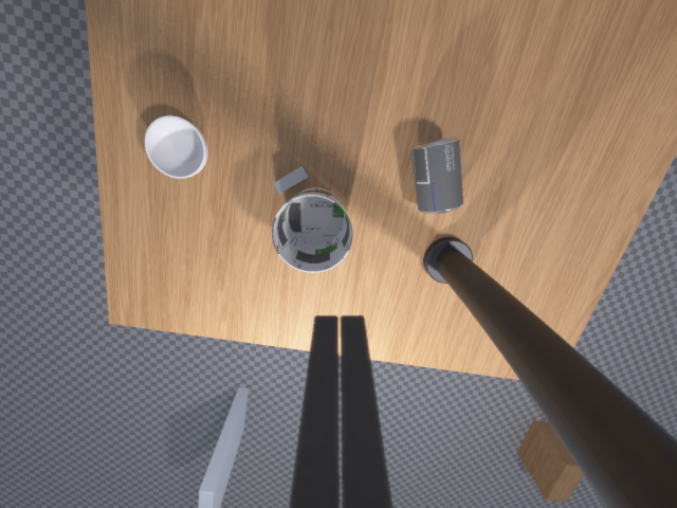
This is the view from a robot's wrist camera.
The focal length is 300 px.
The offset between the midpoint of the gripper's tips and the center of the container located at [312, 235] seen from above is 2.3 in.
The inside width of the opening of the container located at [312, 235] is 4.5 in.
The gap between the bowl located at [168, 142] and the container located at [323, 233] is 5.7 in.
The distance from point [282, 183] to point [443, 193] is 10.3 in.
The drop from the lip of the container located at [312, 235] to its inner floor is 4.8 in.
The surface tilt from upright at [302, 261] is 2 deg.
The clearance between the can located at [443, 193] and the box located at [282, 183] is 6.8 in.
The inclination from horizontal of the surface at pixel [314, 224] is 0 deg.
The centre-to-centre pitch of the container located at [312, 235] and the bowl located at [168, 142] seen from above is 9.7 in.
